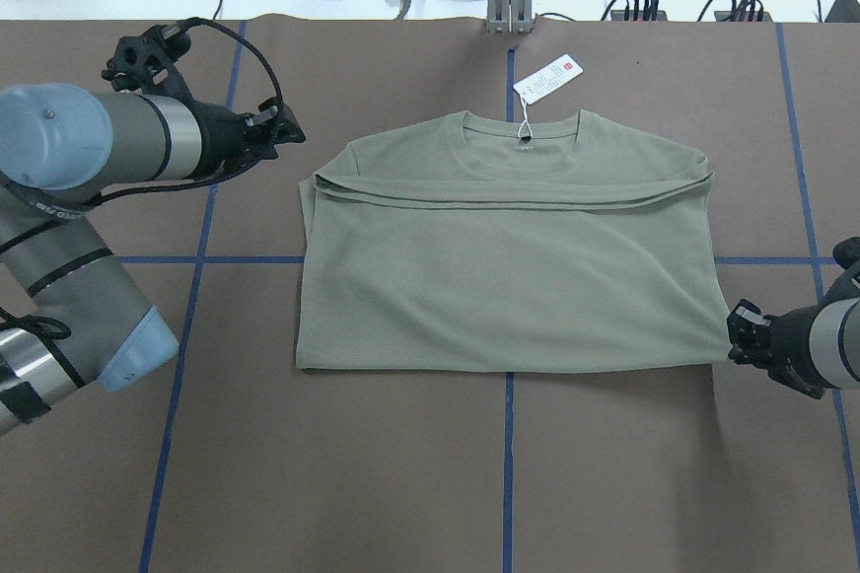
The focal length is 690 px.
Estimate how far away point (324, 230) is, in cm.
88.3
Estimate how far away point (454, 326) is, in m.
0.849
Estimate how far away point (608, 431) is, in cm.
82.1
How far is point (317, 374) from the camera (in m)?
0.841
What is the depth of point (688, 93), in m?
0.994
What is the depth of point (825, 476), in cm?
79.9
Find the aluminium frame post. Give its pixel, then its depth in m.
(509, 11), 0.992 m
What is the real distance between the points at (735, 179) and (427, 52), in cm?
48.6
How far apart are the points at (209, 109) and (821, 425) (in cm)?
74.5
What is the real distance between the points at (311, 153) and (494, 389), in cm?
42.6
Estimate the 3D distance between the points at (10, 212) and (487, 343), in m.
0.480
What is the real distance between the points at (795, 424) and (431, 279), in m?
0.477
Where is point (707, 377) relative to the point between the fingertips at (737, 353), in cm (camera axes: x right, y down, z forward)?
-1.5, 3.0, 7.2
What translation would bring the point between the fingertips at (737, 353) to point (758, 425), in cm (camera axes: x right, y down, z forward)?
4.0, 8.7, 4.7
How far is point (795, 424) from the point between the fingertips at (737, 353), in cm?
13.0
